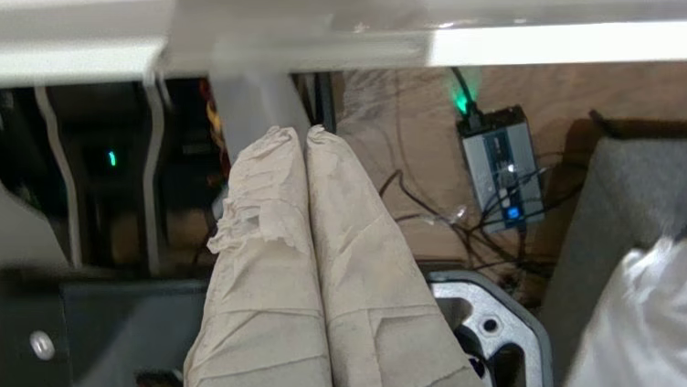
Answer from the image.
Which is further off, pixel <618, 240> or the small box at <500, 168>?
small box at <500, 168>
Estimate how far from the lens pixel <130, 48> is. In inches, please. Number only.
10.2
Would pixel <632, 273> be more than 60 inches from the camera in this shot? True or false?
false
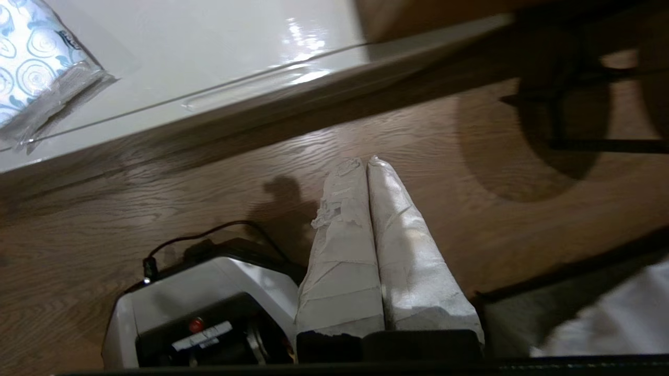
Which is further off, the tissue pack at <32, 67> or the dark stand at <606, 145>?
dark stand
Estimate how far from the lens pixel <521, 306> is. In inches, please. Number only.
35.7
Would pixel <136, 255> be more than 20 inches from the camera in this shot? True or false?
true
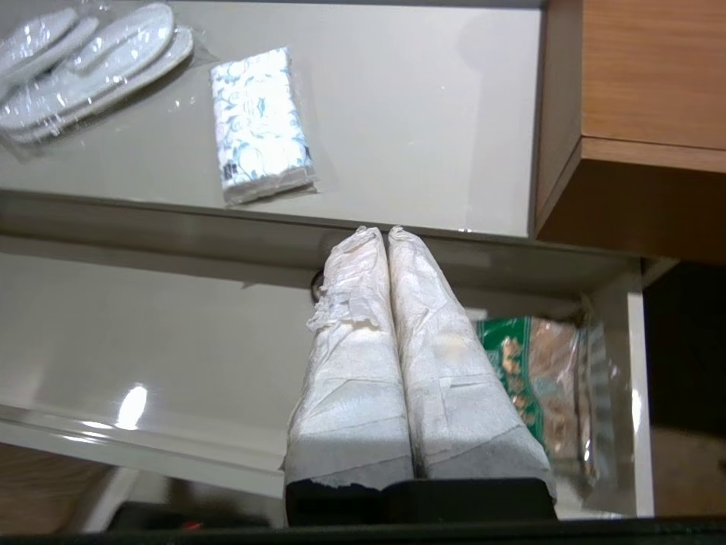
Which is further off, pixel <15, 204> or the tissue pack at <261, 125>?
pixel <15, 204>
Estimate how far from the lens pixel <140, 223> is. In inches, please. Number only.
24.5
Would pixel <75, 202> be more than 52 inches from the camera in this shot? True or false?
false
